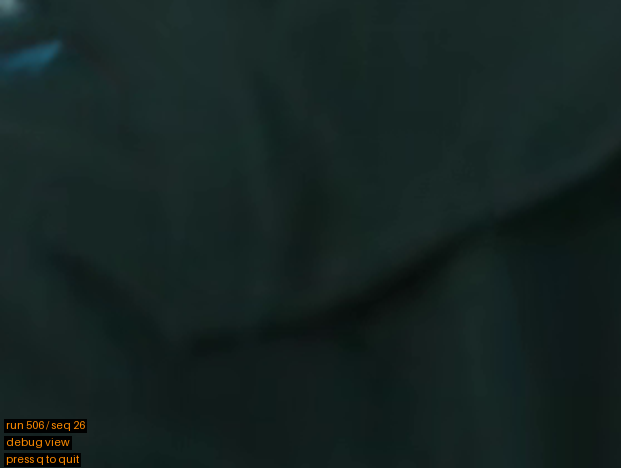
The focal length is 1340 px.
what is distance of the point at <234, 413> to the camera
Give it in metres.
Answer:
I'd estimate 0.277 m.
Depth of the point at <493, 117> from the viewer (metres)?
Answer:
Roughly 0.275 m.
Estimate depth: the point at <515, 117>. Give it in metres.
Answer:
0.272 m or so.
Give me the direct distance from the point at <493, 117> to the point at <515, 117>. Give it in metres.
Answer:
About 0.005 m apart.
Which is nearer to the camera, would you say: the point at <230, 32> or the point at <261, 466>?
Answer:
That would be the point at <261, 466>.
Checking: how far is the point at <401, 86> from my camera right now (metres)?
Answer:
I'd say 0.287 m.
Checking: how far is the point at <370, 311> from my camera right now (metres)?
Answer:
Maybe 0.272 m.
